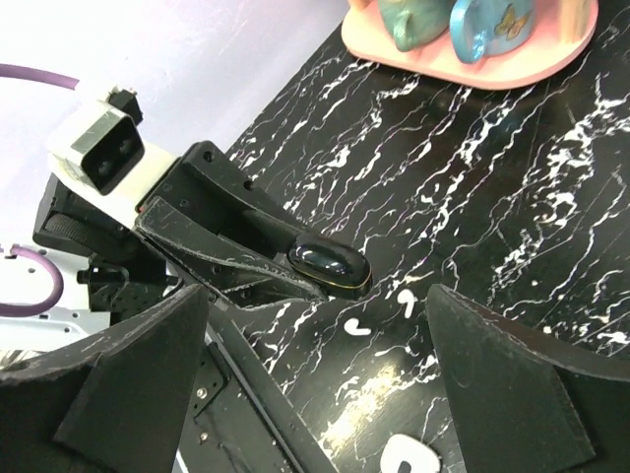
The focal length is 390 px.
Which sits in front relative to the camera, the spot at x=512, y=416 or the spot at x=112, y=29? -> The spot at x=512, y=416
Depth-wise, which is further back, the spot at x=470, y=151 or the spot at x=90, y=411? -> The spot at x=470, y=151
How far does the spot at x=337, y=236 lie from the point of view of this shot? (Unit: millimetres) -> 540 mm
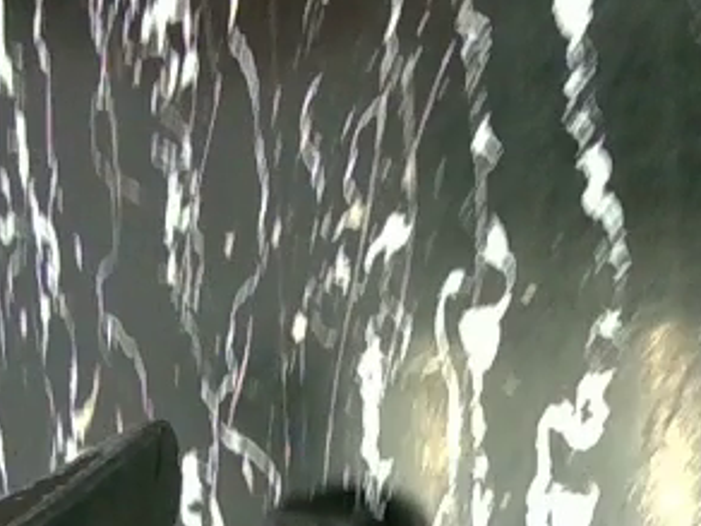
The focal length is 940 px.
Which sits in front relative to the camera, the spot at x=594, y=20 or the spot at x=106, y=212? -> The spot at x=594, y=20
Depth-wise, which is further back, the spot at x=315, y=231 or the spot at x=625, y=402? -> The spot at x=315, y=231
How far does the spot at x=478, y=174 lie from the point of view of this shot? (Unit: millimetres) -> 297 mm
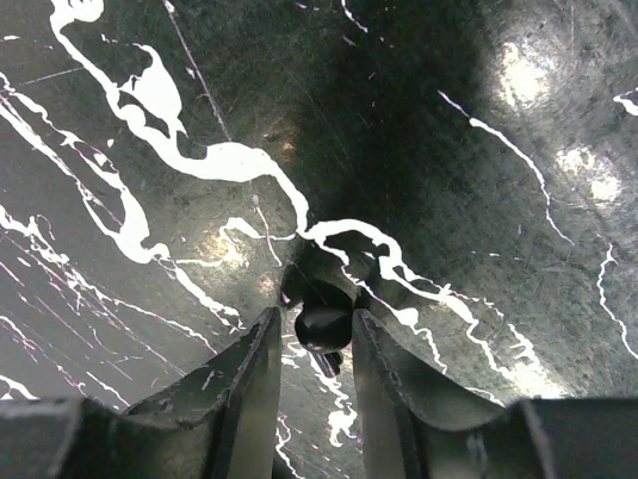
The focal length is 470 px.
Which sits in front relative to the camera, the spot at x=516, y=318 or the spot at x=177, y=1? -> The spot at x=177, y=1
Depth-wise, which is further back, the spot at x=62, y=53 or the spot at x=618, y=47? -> The spot at x=62, y=53
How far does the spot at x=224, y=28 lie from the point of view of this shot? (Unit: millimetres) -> 117 mm
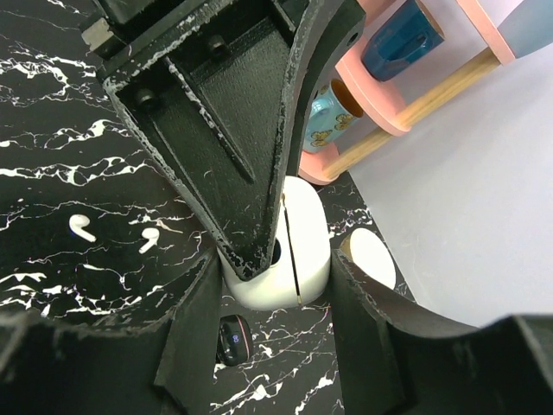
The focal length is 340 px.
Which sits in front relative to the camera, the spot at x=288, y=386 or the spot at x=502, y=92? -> The spot at x=288, y=386
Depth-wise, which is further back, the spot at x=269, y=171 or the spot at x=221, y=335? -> The spot at x=221, y=335
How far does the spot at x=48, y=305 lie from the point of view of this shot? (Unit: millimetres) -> 295 mm
